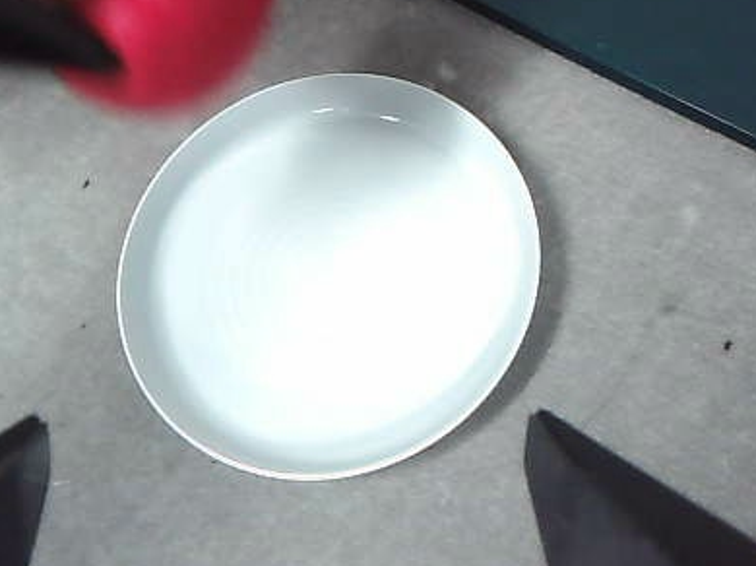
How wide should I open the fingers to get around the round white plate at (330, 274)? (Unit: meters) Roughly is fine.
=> 0.18 m.
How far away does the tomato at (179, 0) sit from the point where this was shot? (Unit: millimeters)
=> 220 mm.
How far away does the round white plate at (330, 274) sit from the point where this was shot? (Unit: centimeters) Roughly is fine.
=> 38 cm.
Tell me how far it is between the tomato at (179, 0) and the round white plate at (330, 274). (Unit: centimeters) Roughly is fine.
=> 19 cm.
